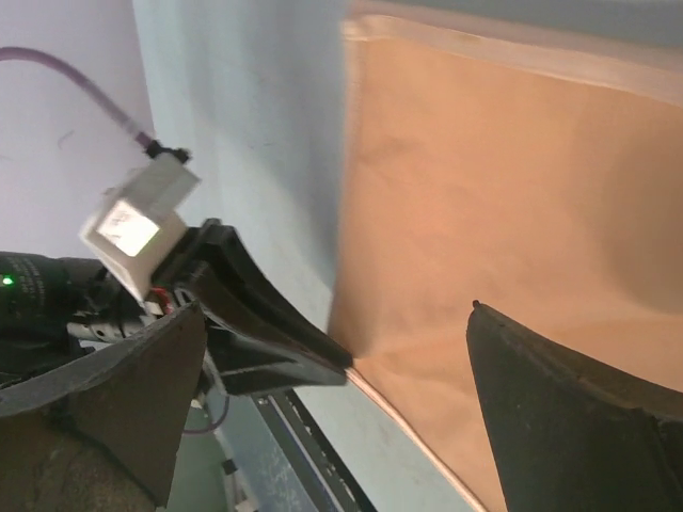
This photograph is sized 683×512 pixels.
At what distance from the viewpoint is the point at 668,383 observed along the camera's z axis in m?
0.15

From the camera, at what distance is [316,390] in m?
0.43

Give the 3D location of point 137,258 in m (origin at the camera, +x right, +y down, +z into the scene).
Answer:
(-0.104, 0.001, 0.234)

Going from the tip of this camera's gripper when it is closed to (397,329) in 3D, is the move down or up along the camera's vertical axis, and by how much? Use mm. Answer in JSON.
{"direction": "down", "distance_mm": 27}

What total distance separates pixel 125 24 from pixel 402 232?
0.62 meters

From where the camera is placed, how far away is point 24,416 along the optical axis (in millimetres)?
63

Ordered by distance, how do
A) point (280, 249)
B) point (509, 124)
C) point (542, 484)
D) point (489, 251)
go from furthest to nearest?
point (280, 249) > point (489, 251) > point (509, 124) > point (542, 484)

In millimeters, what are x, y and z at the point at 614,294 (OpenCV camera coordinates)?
(93, 13, 157)

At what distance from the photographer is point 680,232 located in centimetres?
13.3

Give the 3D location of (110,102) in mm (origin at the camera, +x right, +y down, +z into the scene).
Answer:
(-356, -236, 703)

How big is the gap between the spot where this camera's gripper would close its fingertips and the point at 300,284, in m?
0.24

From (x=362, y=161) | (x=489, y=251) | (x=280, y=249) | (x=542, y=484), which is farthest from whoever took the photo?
(x=280, y=249)

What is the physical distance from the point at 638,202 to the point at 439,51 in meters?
0.10

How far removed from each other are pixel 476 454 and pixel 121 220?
0.22 m

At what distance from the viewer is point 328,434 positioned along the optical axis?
0.44 m

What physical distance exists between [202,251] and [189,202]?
1.251ft

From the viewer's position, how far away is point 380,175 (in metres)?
0.25

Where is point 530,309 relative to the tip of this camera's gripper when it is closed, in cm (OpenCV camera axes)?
(8.0, 0.5, 3.9)

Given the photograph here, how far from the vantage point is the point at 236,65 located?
1.205 feet

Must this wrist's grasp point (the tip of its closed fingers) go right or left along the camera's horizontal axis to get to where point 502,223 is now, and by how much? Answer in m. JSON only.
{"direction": "right", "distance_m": 0.067}

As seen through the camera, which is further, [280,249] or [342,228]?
[280,249]

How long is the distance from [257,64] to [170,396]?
28.2 cm

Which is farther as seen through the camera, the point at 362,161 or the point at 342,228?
the point at 342,228

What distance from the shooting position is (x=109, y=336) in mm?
291

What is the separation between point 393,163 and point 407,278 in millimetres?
64

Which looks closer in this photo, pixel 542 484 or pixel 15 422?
pixel 15 422

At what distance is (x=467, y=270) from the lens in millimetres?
212
